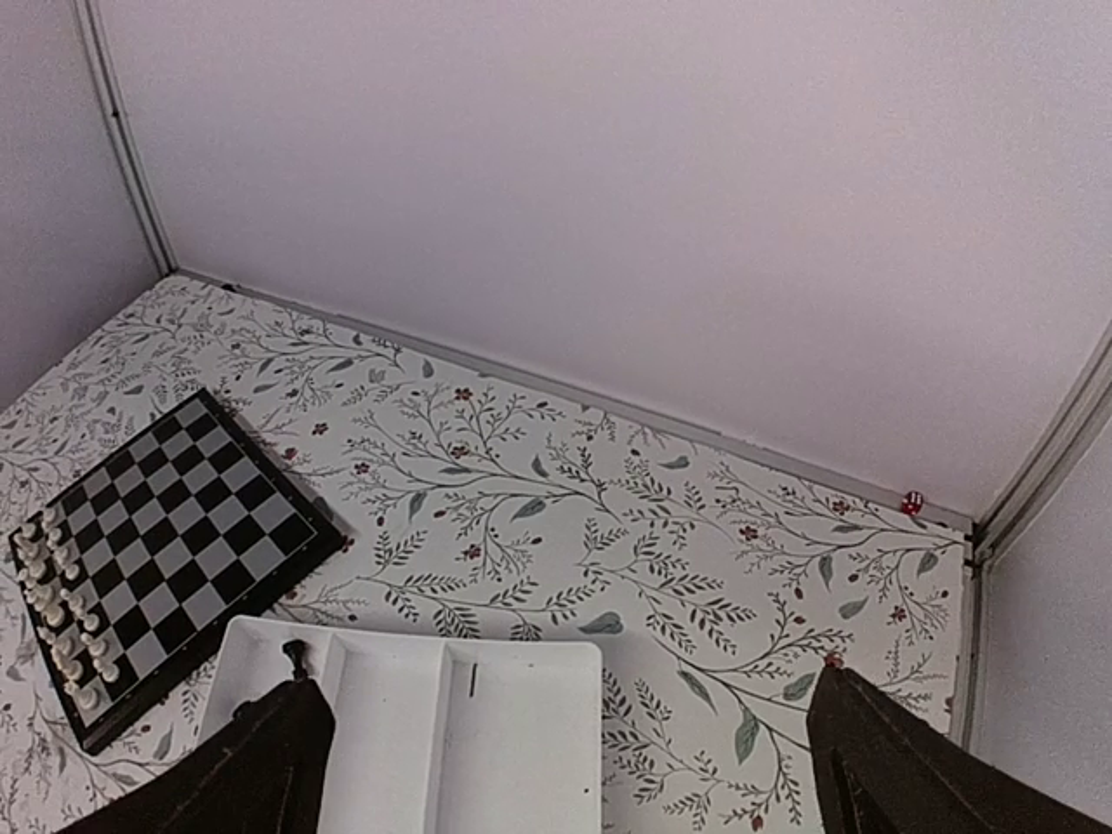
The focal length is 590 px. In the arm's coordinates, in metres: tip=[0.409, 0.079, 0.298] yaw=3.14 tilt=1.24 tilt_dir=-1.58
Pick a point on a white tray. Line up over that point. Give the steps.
White tray: pixel (464, 737)
Where the gripper would land: below the image
Gap right in the image ≈ -0.065 m
Gap up in the image ≈ 0.071 m
Image right, in the arm's axes = (cos(yaw), sin(yaw)) = (cos(3.14), sin(3.14)) = (-1.000, 0.002)
Image up, in the arm's axes = (-sin(yaw), cos(yaw)) = (-0.002, -1.000)
Move = gap right × image right + gap up × image up = -0.065 × (-1.000, 0.002) + 0.071 × (-0.002, -1.000) = (0.065, -0.071) m
New position = tip + move = (0.409, 0.079) + (0.065, -0.071) = (0.474, 0.008) m
Distance to move = √(0.065² + (-0.071)²) = 0.096 m
Lined up already (within 0.02 m)? 0.096 ≥ 0.02, so no
